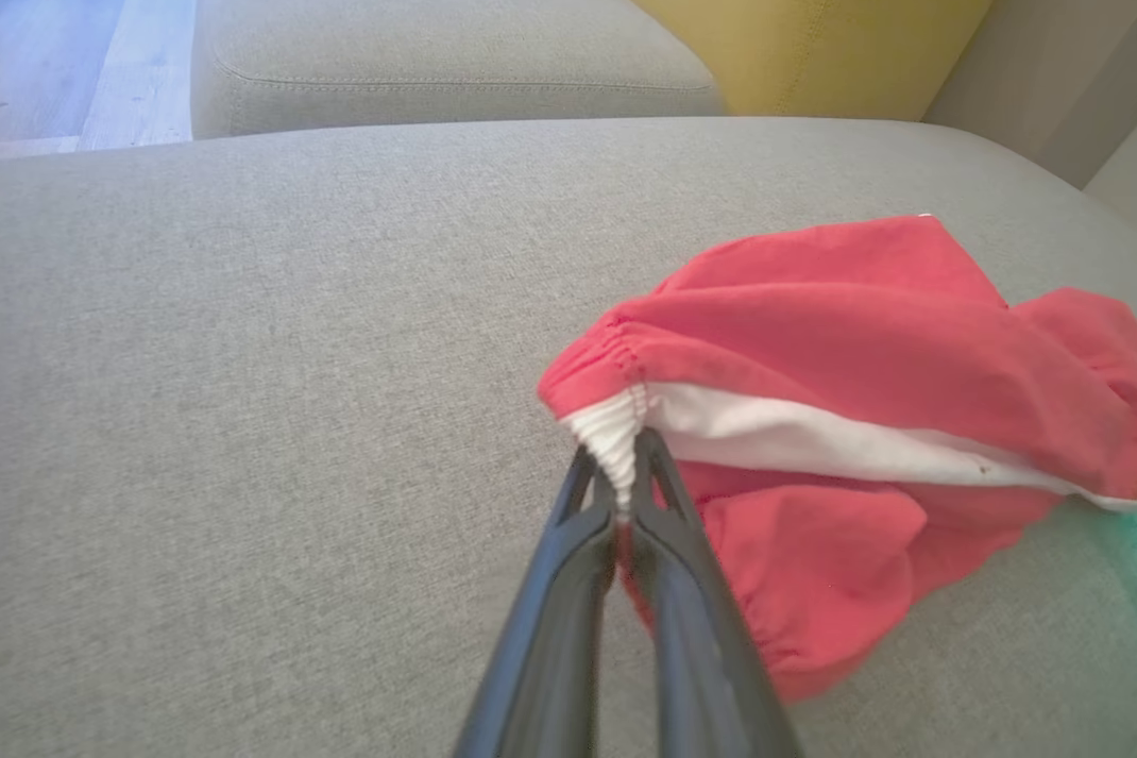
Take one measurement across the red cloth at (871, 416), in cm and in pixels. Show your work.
Actual span ≈ 15.8 cm
Opposite edges: (765, 235), (965, 576)
Apparent span = √((965 - 765)² + (576 - 235)²) = 395 px
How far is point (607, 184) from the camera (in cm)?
31.1
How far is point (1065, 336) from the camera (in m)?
0.21
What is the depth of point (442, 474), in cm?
17.3
